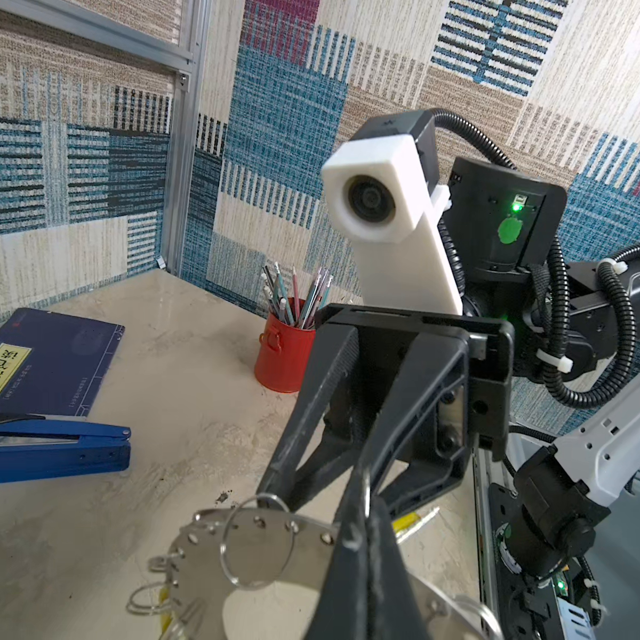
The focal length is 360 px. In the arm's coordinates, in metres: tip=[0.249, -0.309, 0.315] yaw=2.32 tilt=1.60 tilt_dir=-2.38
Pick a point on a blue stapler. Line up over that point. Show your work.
Blue stapler: at (28, 451)
Spot straight below the gripper: (345, 552)
Gap right in the image ≈ -0.252 m
Gap up in the image ≈ 0.197 m
Image right, in the arm's axes = (cos(yaw), sin(yaw)) = (cos(2.32), sin(2.32)) = (-0.681, 0.732)
Image up, in the arm's axes = (-sin(yaw), cos(yaw)) = (-0.732, -0.681)
Move = gap right * image right + gap up * image up = -0.252 * (-0.681, 0.732) + 0.197 * (-0.732, -0.681) = (0.027, -0.319) m
Goal = tip + move = (0.249, -0.309) + (0.027, -0.319) = (0.276, -0.628) m
Length of the move = sqrt(0.027^2 + (-0.319)^2) = 0.320 m
Lined up already (within 0.02 m)? 0.320 >= 0.02, so no
